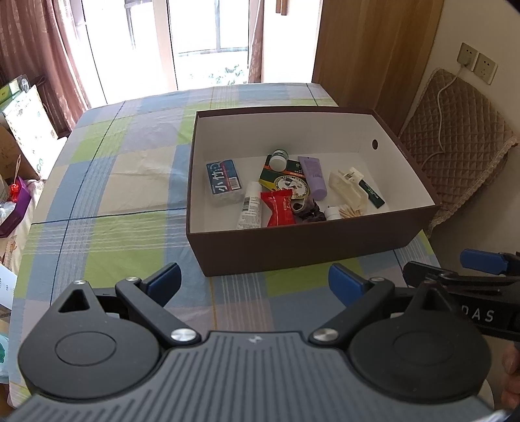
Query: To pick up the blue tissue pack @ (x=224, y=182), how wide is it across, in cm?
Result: Something like 4.8 centimeters.
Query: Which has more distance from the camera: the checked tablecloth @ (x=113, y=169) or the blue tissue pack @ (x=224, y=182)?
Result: My answer is the checked tablecloth.
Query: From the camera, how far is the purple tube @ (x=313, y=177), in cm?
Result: The camera is 42.1 centimeters from the purple tube @ (x=313, y=177).
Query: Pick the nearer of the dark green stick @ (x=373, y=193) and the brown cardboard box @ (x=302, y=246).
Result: That's the brown cardboard box.
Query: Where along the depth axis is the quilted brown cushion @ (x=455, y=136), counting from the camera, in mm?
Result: Roughly 584 millimeters from the viewpoint.
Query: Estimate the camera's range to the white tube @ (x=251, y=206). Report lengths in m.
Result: 0.380 meters, roughly.
